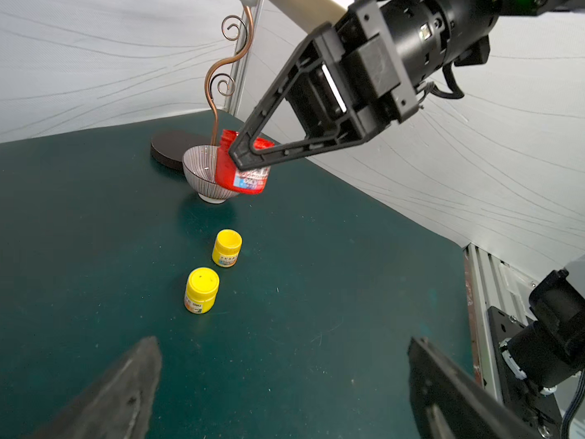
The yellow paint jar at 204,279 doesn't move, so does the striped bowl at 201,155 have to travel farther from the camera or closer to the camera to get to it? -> closer
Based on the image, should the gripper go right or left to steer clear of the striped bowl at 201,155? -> right
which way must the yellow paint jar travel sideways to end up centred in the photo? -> right
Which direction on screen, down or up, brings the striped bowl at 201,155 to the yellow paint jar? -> down
